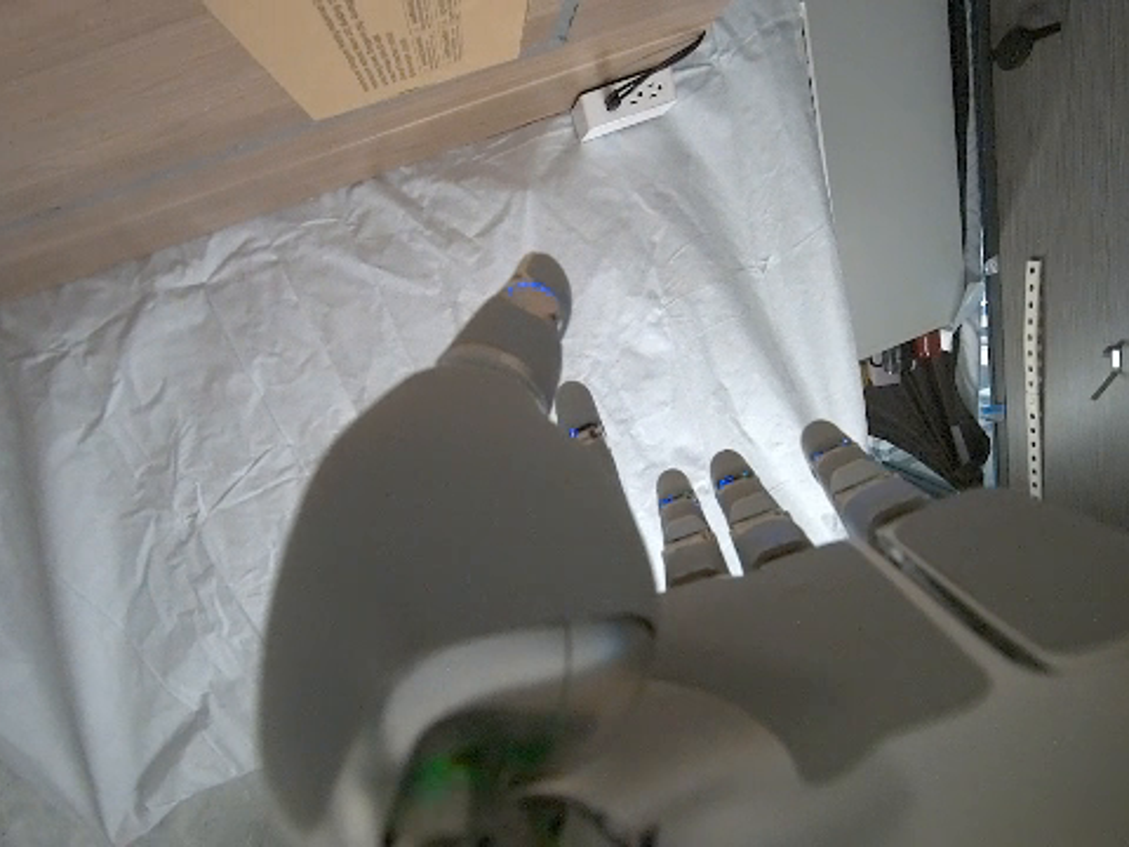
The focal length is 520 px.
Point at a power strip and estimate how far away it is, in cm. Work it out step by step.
Position in the image: (650, 102)
Edges: (575, 121), (673, 86)
Span in the image = sqrt((673 - 575)^2 + (121 - 86)^2) = 104 px
True span: about 14.6 cm
Distance = focal length * true span / span in the image = 520 * 14.6 / 104 = 73.0 cm
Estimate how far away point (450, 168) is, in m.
0.787
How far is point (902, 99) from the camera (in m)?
1.431
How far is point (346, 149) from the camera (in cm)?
62.5
